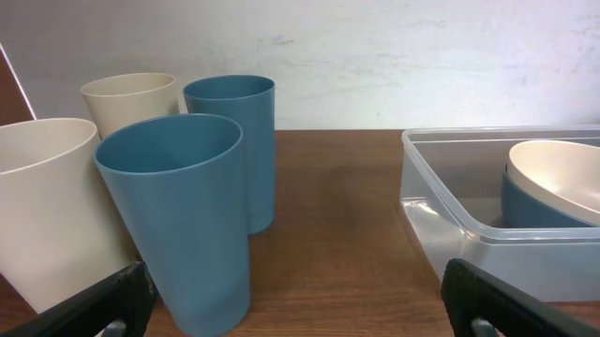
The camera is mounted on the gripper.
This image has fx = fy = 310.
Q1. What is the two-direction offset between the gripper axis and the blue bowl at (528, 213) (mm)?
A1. 230 right, 102 down

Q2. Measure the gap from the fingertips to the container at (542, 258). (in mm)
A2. 234

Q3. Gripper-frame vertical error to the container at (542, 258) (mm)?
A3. 92 down

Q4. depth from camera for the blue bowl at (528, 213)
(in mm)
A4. 304

